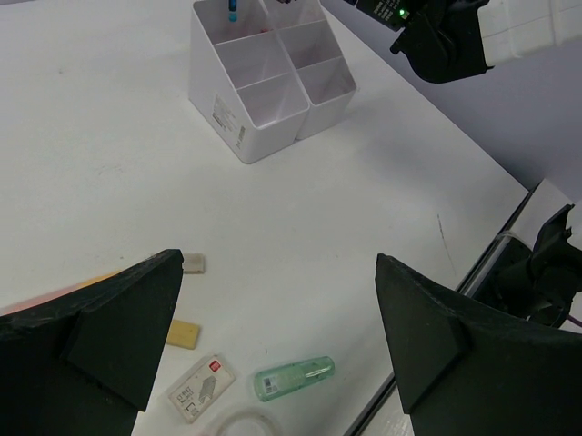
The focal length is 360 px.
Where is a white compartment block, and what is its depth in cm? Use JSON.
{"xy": [271, 81], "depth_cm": 44.0}
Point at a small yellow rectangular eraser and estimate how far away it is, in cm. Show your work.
Position in the image: (183, 333)
Edge pixels: (180, 346), (185, 323)
Size in the image = √((185 - 180)² + (346 - 323)²) = 24 px
Real size ≈ 2.1 cm
Distance from the camera = focal length · real size / size in the image = 360 · 2.1 / 24 = 31.5 cm
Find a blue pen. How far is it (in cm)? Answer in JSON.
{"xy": [233, 14], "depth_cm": 43.8}
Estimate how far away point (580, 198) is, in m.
0.63
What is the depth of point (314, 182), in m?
0.49
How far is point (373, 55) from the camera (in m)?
0.70
